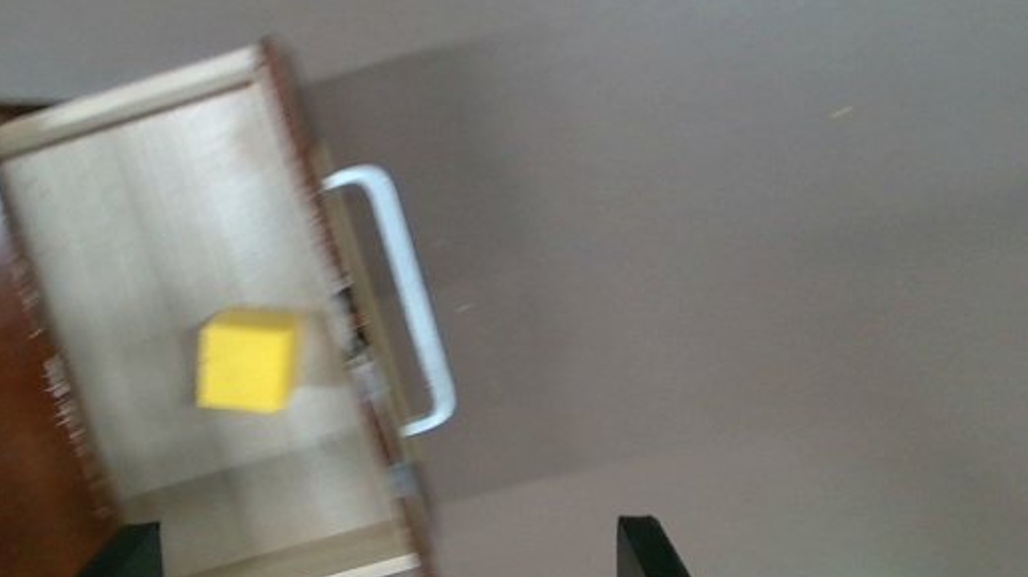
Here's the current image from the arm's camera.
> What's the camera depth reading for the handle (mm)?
452
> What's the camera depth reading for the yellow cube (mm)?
445
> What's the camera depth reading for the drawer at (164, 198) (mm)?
476
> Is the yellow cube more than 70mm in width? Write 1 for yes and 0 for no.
0
